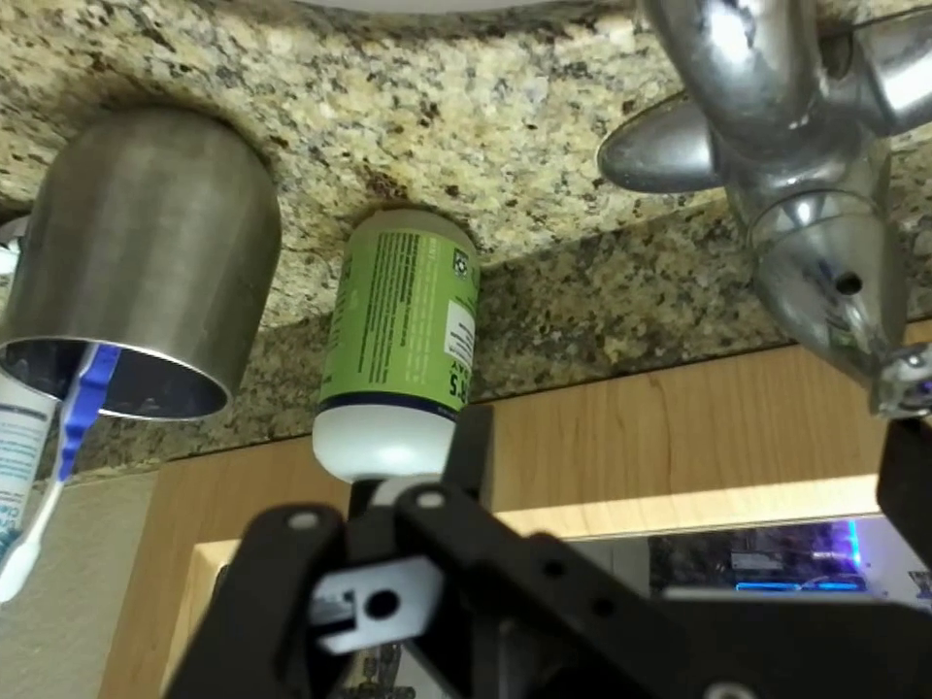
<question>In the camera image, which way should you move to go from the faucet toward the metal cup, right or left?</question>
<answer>Left.</answer>
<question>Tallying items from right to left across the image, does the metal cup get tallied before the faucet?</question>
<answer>No.</answer>
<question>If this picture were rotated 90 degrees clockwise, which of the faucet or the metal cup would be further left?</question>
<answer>The metal cup.</answer>
